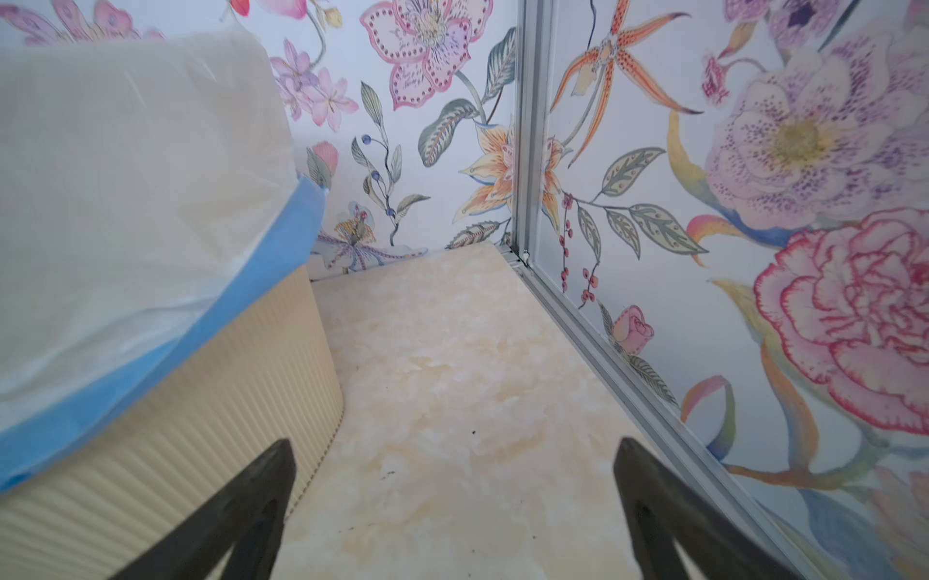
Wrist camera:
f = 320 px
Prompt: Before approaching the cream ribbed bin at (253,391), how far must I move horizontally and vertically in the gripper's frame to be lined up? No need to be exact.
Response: 14 centimeters to the left, 7 centimeters down

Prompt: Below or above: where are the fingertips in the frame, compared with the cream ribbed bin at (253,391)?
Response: below

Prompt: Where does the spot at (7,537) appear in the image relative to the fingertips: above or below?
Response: below

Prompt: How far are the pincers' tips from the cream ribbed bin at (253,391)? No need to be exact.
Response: 19 centimeters

